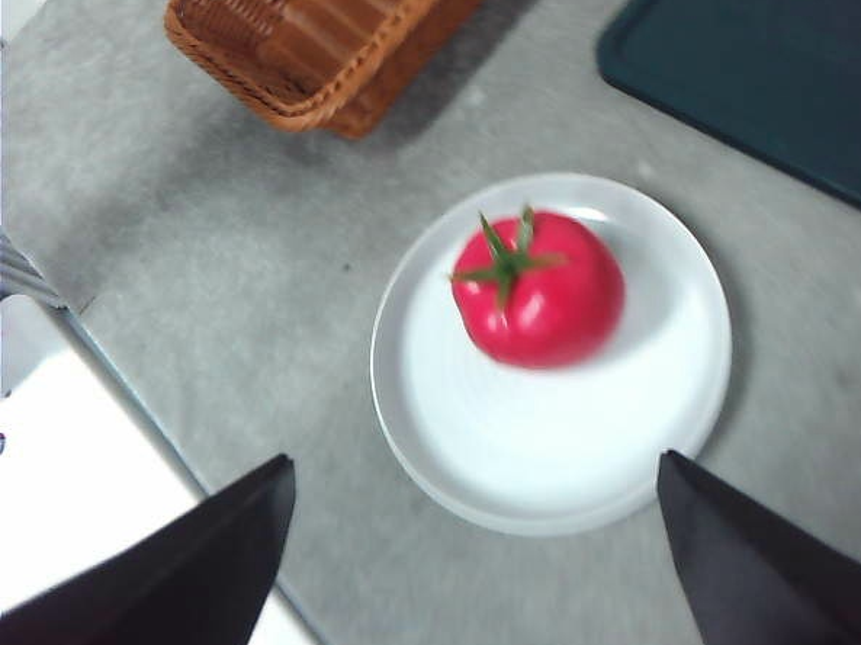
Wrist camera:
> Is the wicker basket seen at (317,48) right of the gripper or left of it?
left
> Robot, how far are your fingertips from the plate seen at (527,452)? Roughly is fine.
roughly 21 cm
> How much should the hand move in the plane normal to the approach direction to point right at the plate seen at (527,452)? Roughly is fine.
3 cm right; 11 cm down
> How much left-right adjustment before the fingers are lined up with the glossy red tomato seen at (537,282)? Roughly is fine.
3 cm right
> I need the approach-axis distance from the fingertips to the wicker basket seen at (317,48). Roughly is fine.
roughly 41 cm
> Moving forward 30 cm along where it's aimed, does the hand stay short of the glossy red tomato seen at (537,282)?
no
